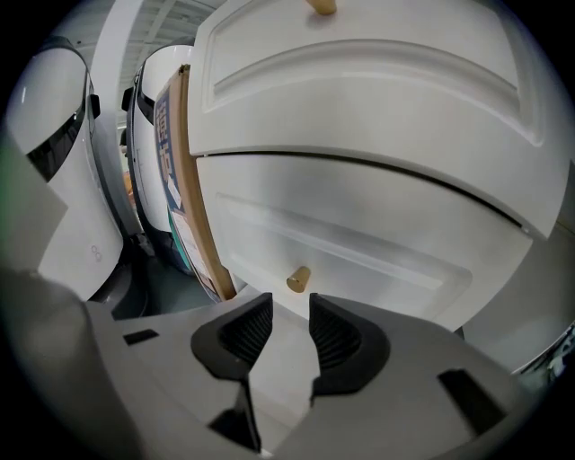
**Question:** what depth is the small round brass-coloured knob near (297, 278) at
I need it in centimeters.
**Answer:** 12.5 cm.

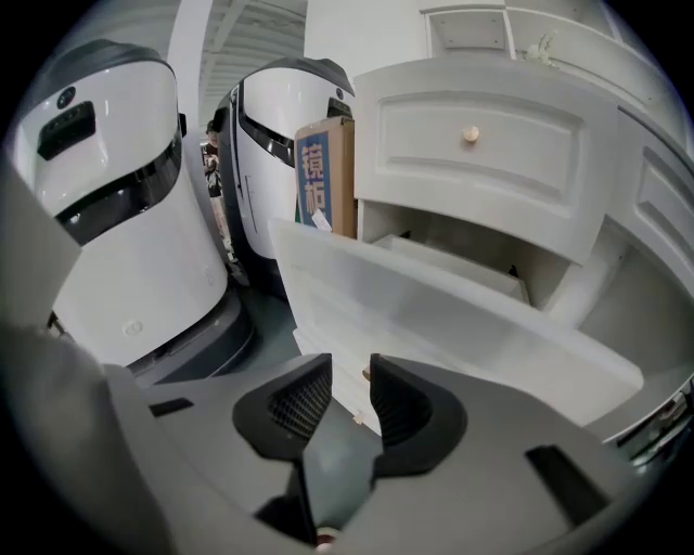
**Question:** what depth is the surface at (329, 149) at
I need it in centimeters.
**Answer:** 26.8 cm.

